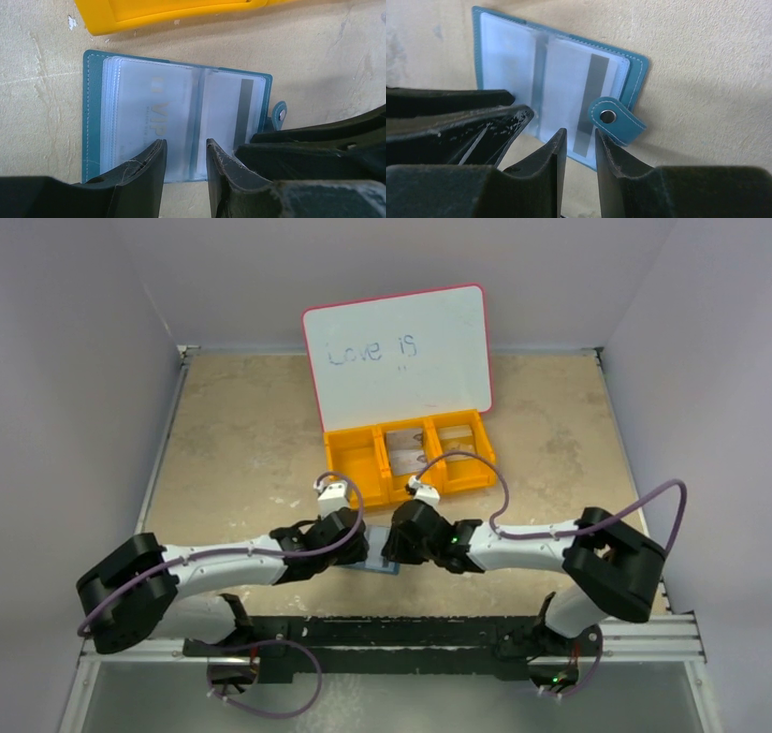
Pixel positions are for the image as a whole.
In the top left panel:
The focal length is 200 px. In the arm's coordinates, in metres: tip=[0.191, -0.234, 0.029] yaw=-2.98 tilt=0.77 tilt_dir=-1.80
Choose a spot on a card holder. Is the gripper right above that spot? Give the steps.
Card holder: at (182, 114)
Going straight down, the gripper lands at: (179, 137)
Offset right in the image ~ 0.002 m
Offset up in the image ~ 0.021 m
Image right, in the arm's axes = (cos(yaw), sin(yaw)) = (cos(-2.98), sin(-2.98)) = (-0.987, -0.161)
Image up, in the arm's axes = (-sin(yaw), cos(yaw)) = (0.161, -0.987)
Move = offset right * image right + offset up * image up = 0.002 * (-0.987, -0.161) + 0.021 * (0.161, -0.987) = (0.001, -0.021) m
Target = tip + move = (0.191, -0.234) + (0.001, -0.021) = (0.192, -0.255) m
Length of the move = sqrt(0.001**2 + (-0.021)**2) = 0.021 m
Lined up (within 0.02 m)? 0.021 >= 0.02, so no
